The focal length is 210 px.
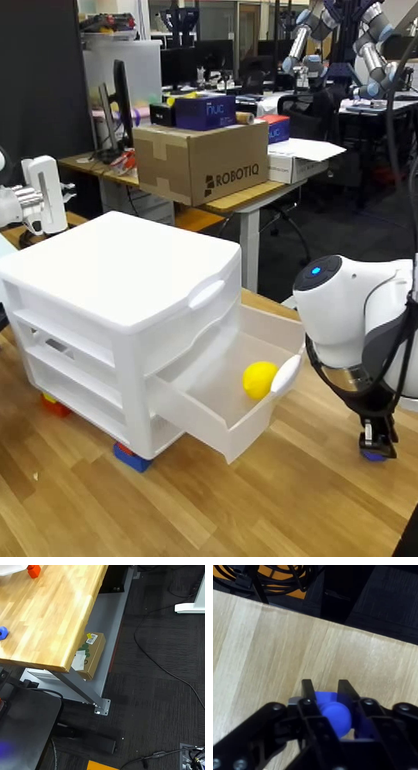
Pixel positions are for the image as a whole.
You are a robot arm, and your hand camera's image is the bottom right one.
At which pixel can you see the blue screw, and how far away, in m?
[339, 719], 0.137 m

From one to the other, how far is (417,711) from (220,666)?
6.91 inches

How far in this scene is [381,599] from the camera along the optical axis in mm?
1104

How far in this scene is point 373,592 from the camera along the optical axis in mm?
1105

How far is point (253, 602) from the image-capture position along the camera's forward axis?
0.683ft

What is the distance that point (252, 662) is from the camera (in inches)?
8.07

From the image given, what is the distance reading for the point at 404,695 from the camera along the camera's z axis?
0.204 meters

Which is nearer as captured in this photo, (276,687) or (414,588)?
(276,687)

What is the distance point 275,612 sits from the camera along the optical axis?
20.8 centimetres

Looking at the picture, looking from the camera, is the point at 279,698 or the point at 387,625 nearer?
the point at 279,698

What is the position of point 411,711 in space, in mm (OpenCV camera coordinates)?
(52, 24, 124)

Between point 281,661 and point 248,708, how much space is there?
0.057 metres

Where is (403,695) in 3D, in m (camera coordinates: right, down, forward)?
(0.079, 0.025, 0.204)

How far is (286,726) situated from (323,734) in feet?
0.107

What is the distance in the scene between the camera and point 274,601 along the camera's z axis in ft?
3.567

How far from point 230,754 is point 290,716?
45mm

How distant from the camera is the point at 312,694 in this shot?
140 millimetres

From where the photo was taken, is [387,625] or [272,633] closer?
[272,633]
